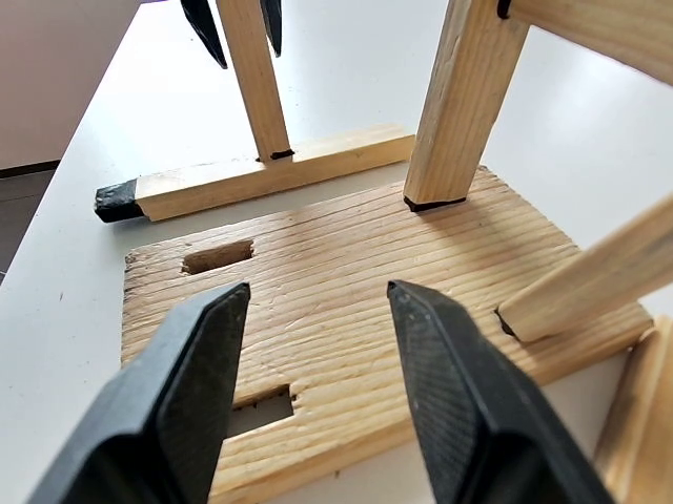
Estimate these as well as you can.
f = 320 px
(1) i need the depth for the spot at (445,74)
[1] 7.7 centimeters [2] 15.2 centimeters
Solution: [2] 15.2 centimeters
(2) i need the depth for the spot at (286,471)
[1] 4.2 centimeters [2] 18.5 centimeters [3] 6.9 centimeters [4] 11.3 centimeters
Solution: [4] 11.3 centimeters
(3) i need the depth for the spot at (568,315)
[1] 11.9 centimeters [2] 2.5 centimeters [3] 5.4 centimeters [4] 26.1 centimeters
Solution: [1] 11.9 centimeters
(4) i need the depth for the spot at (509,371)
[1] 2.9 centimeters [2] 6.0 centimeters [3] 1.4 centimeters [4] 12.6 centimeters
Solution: [2] 6.0 centimeters
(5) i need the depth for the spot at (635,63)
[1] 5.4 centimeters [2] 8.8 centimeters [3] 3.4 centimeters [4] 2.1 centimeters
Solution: [2] 8.8 centimeters
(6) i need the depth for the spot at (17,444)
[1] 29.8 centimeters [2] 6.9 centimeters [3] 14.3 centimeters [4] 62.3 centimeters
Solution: [3] 14.3 centimeters
